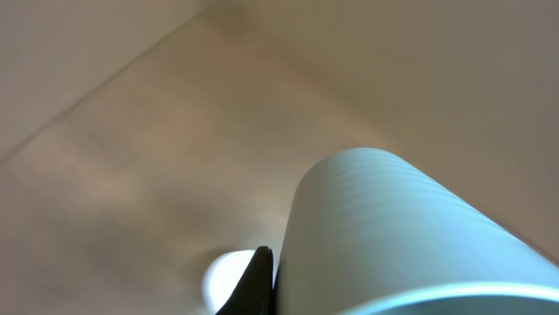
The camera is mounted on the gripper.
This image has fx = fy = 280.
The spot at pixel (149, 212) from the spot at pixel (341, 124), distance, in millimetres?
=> 395
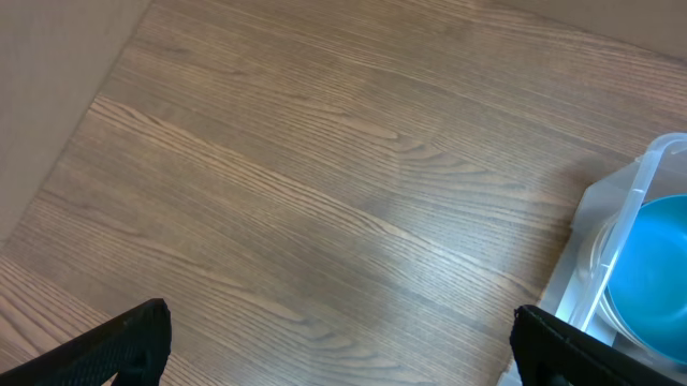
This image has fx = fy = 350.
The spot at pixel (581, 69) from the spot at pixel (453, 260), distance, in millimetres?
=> 332
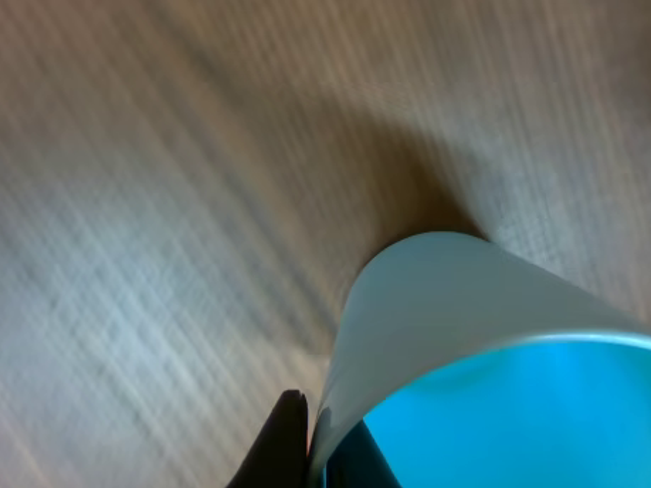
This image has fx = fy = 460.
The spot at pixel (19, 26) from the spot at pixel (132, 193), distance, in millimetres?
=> 53
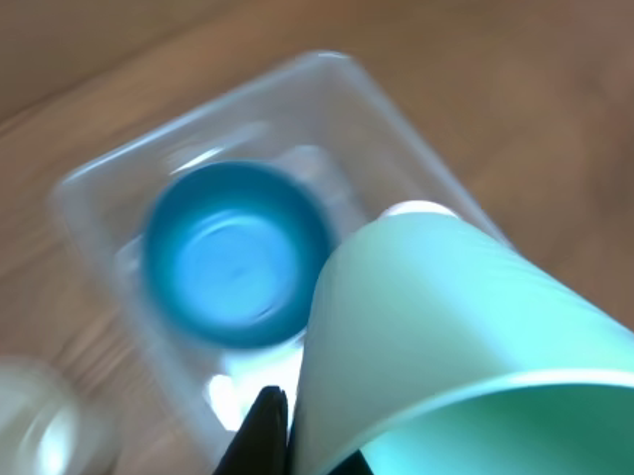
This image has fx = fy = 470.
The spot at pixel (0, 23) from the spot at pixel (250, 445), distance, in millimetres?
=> 515
